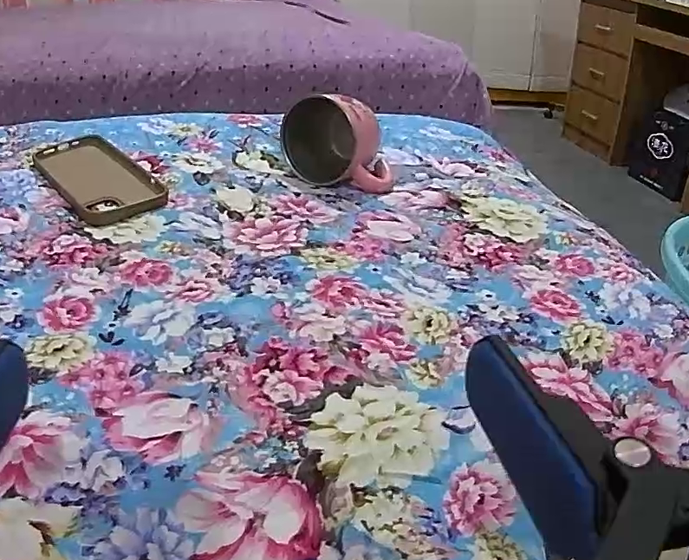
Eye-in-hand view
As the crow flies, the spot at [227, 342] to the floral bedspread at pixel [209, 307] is 1.3 inches.
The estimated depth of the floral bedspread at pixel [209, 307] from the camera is 11.9 inches.
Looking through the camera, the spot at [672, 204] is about 72.1 inches away.
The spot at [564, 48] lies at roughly 107.1 inches from the camera.
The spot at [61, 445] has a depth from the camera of 7.9 inches.
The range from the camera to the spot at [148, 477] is 7.9 inches.
